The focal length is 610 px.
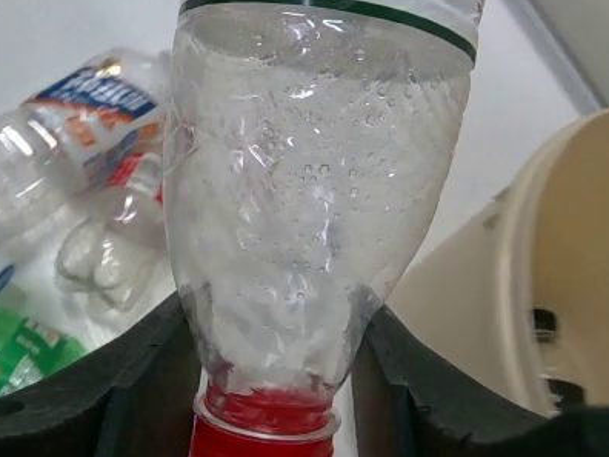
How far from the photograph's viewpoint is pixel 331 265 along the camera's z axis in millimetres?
106

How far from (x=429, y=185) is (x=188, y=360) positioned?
0.058 metres

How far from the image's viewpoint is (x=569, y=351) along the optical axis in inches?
18.88

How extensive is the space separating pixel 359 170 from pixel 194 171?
0.030m

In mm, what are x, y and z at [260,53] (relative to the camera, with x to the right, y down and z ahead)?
(-7, -30, 101)

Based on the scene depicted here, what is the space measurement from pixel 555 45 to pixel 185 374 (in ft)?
2.104

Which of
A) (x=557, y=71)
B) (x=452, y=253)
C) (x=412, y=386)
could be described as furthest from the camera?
(x=557, y=71)

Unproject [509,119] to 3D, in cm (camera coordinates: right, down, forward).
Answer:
(19.9, -10.6, 58.5)

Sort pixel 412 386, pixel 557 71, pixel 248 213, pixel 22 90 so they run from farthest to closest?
pixel 557 71 > pixel 22 90 > pixel 248 213 > pixel 412 386

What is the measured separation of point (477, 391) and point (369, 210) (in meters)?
0.037

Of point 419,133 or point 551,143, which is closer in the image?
point 419,133

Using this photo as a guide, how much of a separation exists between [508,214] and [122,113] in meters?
0.273

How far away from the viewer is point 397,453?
0.072 m

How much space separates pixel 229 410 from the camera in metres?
0.112

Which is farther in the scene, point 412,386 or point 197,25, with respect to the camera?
point 197,25

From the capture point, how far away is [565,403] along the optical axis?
45.4cm

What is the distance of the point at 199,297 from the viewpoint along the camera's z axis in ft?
0.369

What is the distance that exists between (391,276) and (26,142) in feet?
1.132

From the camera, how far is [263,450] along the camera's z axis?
109 mm

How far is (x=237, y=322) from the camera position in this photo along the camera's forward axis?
0.357ft

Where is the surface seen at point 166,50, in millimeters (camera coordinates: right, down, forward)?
(-117, -151, 509)

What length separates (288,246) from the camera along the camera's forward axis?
0.105 metres

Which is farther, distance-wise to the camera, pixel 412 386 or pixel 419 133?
pixel 419 133
